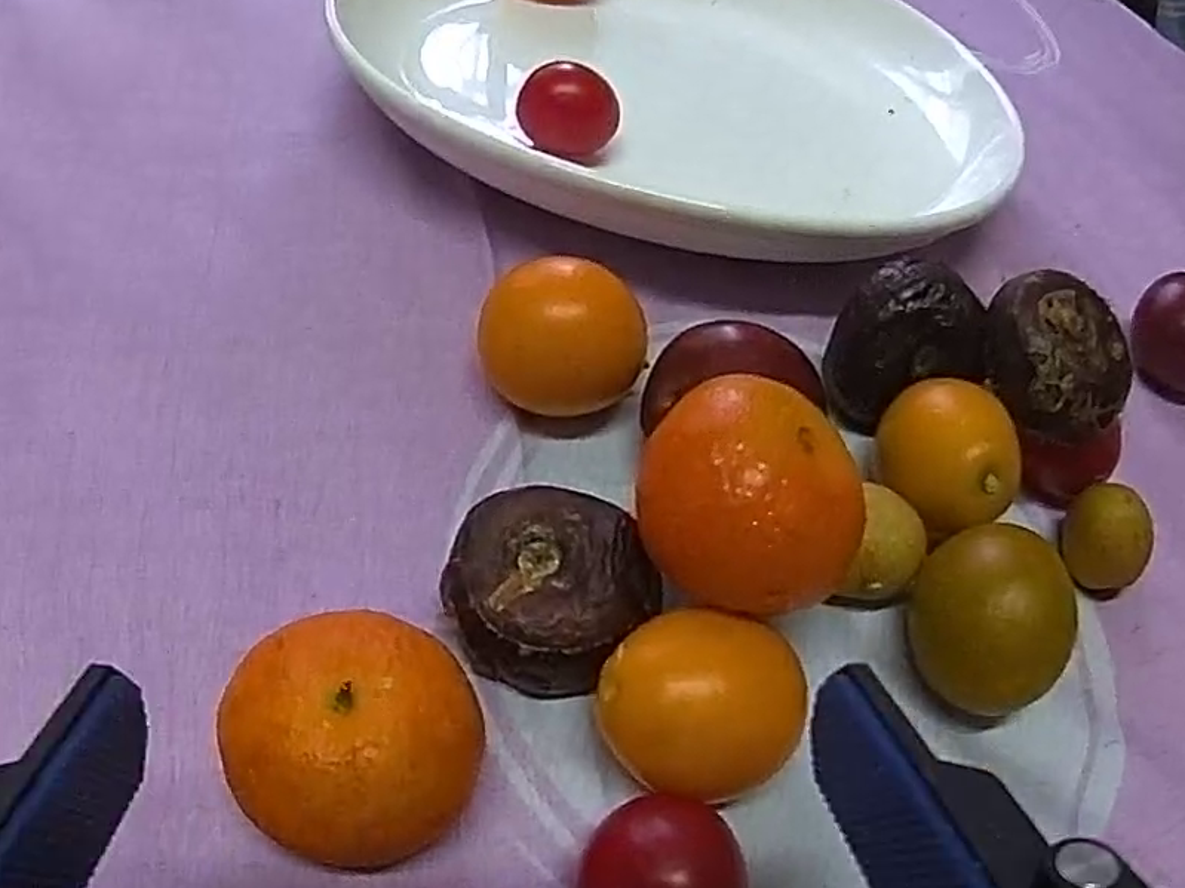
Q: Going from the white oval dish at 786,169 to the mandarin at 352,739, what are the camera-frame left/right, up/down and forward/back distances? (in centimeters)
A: 12.4 centimeters to the left / 13.6 centimeters down / 15.4 centimeters back
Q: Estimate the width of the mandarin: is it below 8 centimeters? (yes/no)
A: Yes
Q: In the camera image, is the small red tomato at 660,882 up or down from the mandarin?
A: Down
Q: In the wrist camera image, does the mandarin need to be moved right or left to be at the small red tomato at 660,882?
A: Right
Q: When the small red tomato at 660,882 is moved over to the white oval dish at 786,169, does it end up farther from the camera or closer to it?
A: Farther
